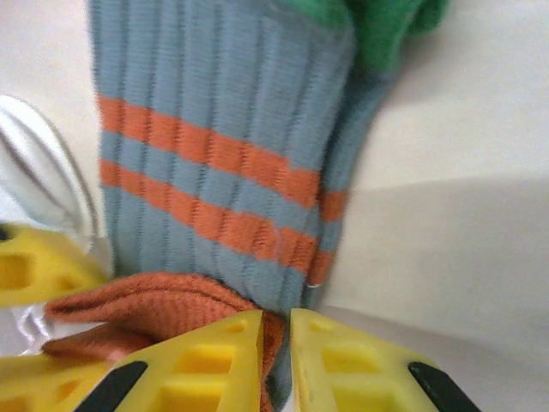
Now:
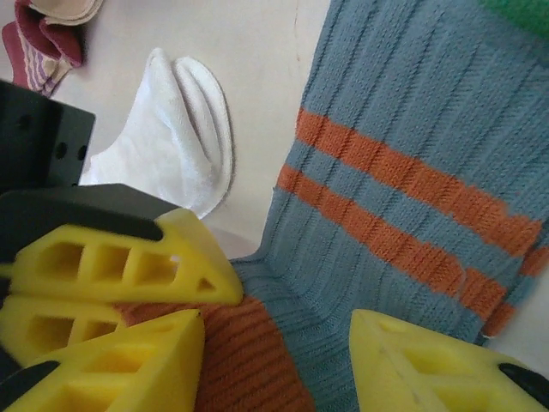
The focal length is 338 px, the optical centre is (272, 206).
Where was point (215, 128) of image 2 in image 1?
[58, 168]
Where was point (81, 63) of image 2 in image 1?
out of view
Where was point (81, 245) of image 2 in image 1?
out of view
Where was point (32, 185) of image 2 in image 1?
out of view
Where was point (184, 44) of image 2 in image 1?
out of view
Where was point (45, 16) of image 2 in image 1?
out of view
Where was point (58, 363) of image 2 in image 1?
on the gripper
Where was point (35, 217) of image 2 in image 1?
out of view
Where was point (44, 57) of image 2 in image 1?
out of view
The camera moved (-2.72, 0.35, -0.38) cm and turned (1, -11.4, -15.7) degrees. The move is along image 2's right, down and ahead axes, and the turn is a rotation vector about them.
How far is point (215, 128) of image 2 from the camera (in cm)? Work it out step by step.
In image 1: (58, 168)
Lens distortion: small
With the camera's turn undone = (58, 168) rotated by (-1, 11.4, 15.7) degrees = (158, 135)
Shift in x = 158 - 215 = -57 px
Pixels from centre = 158 - 272 = -114 px
Depth = (focal length * move right - pixels from centre * move ahead) / shift = (338 * (-2.72) - (-114) * (-0.38)) / (-57) = (-919.36 - 43.32) / (-57) = -962.68 / (-57) = 16.9 cm
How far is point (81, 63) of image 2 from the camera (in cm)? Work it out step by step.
In image 1: out of view, so can't triangulate
Estimated depth ~ 26.4 cm
